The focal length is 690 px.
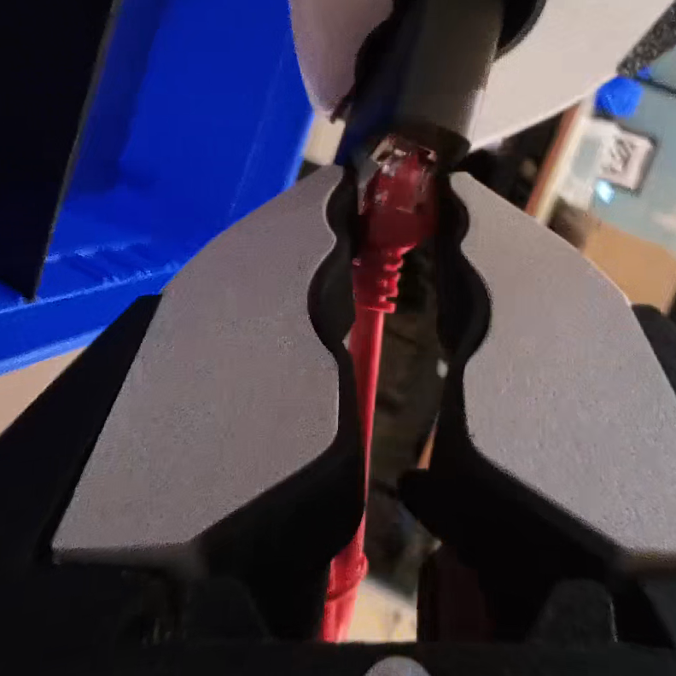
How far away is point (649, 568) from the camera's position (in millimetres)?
65

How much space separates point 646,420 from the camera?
0.08 metres

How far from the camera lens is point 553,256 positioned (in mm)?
99

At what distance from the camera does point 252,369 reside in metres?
0.09

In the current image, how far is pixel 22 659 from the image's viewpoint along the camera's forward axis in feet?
0.21

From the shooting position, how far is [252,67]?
365mm

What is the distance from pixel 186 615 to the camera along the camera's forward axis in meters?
0.07
